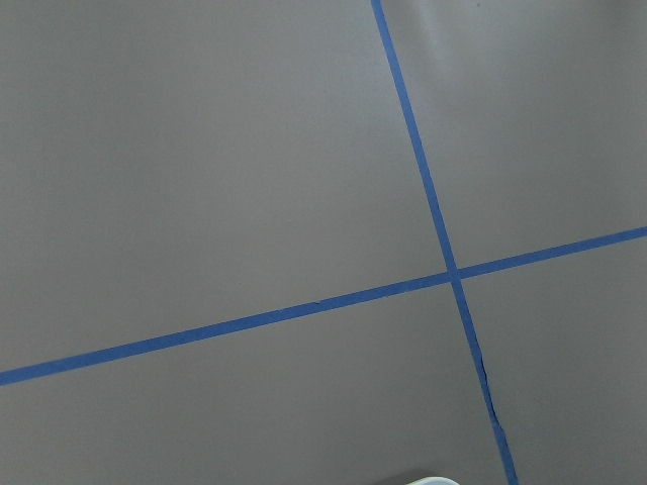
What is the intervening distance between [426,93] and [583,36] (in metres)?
0.22

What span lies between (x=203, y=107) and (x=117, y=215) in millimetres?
125

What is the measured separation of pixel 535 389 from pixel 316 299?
220 mm

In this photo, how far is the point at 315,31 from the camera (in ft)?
1.55

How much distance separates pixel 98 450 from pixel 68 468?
0.94 inches

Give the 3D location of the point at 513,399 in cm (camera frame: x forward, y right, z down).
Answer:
(42.9, 17.2, 14.1)

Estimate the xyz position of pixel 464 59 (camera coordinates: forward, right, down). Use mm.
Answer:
(499, 149, -198)

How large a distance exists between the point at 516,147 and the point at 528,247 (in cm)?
10.6

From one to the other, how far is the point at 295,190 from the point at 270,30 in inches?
6.55

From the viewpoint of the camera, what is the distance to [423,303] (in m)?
0.43

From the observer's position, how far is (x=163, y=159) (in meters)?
0.42

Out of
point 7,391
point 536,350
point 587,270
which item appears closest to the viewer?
point 7,391

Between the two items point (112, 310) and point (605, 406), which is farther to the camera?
point (605, 406)

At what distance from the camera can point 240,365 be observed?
392mm

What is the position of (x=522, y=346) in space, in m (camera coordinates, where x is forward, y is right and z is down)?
(0.441, 0.186, 0.095)

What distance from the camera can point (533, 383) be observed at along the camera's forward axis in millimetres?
436

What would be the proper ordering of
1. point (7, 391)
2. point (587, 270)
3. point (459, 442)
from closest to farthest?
1. point (7, 391)
2. point (459, 442)
3. point (587, 270)

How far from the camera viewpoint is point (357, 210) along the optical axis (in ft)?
1.44

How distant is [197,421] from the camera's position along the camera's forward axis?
37.6 cm

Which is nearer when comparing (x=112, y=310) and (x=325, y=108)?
(x=112, y=310)

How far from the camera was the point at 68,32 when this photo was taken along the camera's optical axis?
16.75 inches

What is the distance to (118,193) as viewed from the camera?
0.40 m

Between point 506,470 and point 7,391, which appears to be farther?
point 506,470
